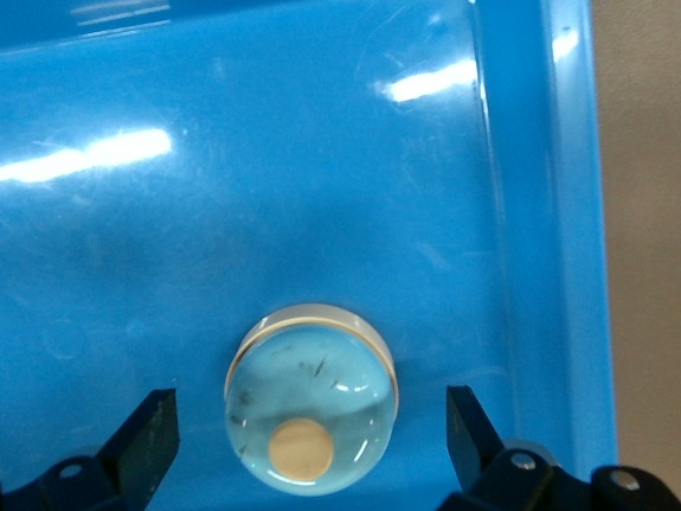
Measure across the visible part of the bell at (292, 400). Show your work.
Actual size ≈ 6.0 cm
Edge pixels: (224, 400), (398, 400)
Size in pixels = 398 - 224 = 174 px
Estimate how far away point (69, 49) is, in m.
0.160
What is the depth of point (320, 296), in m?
0.174
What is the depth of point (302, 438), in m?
0.138
